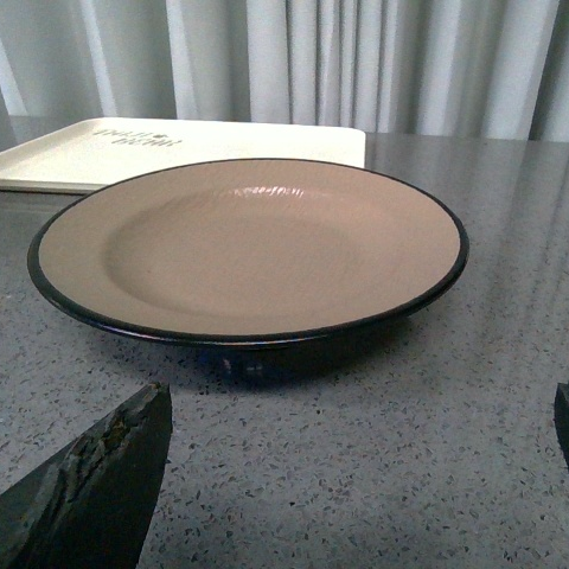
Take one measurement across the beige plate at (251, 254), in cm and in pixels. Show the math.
True size ≈ 20.5 cm
Edges: (30, 253), (466, 253)
Apparent size = 466 − 30 = 436 px
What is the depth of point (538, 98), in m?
0.65
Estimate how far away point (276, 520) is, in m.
0.16
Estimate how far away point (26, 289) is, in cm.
28.6
